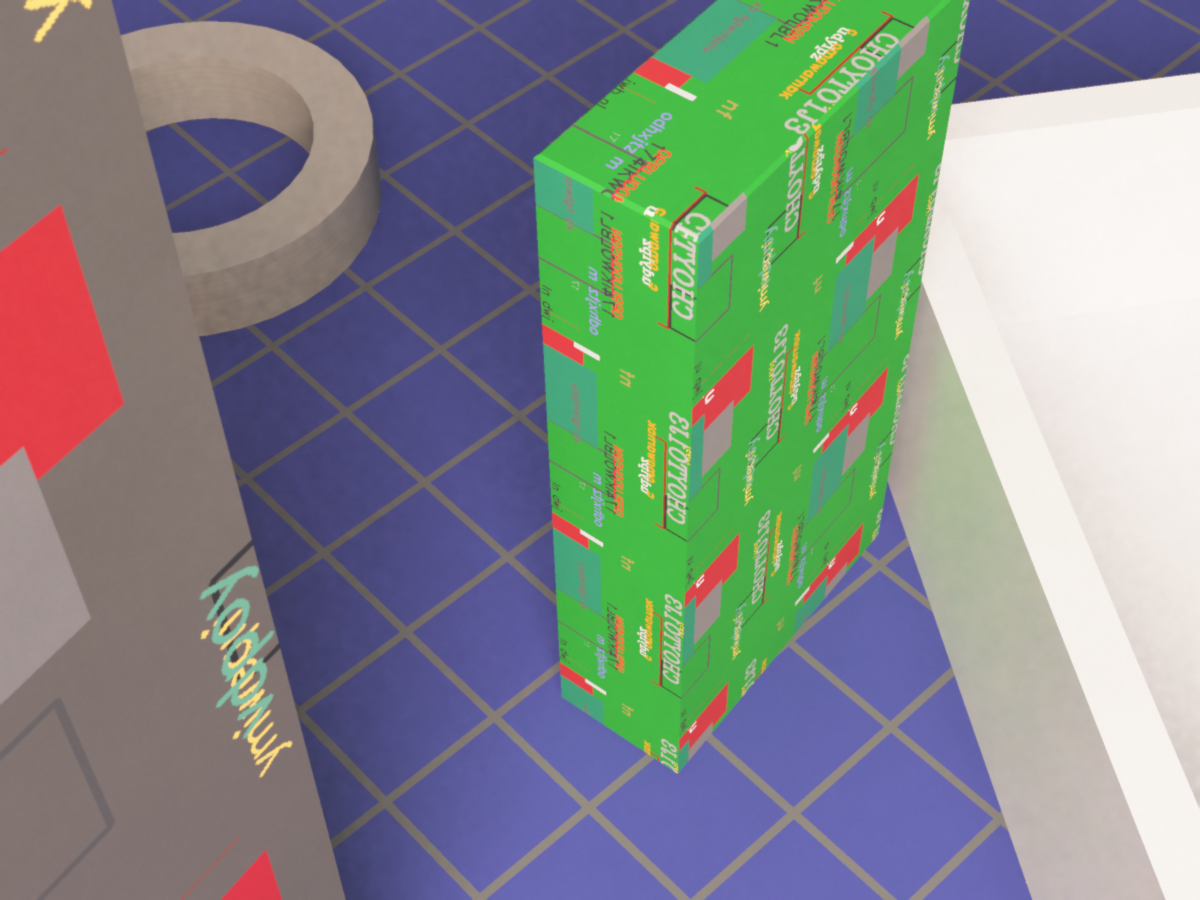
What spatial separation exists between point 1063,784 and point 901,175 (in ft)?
0.42

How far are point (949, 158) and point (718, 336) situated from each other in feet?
0.54

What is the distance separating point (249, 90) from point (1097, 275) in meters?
0.26

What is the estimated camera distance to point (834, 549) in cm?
45.8

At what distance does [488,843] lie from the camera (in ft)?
1.42

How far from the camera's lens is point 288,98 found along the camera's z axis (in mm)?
569

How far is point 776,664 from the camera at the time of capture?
46.1 centimetres

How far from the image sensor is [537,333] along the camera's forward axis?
53.1cm

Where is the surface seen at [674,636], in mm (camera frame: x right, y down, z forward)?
(16, 39, 399)

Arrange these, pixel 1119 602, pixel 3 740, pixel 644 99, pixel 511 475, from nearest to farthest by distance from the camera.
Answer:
pixel 3 740 < pixel 644 99 < pixel 1119 602 < pixel 511 475

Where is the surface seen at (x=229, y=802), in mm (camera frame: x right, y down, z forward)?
(-53, 51, 272)

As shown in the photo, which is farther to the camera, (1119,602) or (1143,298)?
(1143,298)

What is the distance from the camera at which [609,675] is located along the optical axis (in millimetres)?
431

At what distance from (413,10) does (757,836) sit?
1.039 feet

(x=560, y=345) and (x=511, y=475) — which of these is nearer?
(x=560, y=345)

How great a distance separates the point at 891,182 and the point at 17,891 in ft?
0.70

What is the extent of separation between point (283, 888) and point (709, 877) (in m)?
0.15

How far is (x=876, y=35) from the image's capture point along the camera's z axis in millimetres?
339

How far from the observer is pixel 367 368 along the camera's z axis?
1.717ft

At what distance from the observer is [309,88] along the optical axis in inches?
22.12

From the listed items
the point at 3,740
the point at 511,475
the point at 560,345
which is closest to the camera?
the point at 3,740

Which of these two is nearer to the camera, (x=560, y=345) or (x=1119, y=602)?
(x=560, y=345)

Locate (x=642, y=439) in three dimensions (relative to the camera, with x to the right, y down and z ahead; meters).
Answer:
(0.008, -0.002, 0.357)
